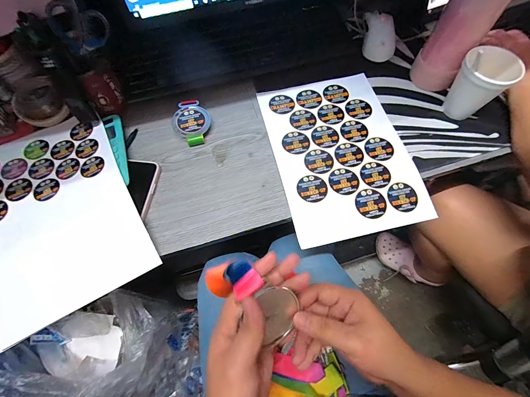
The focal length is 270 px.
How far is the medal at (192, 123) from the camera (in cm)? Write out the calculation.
Endpoints: (191, 100), (191, 147)
Real span ≈ 8.1 cm
Span in pixels = 147 - 100 = 47 px
Distance from the camera = focal length × real span / span in pixels = 270 × 8.1 / 47 = 46.5 cm
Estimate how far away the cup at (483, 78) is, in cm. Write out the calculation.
Endpoints: (442, 111), (518, 57)
Real span ≈ 14.7 cm
Span in pixels = √((518 - 442)² + (111 - 57)²) = 93 px
Distance from the camera = focal length × real span / span in pixels = 270 × 14.7 / 93 = 42.7 cm
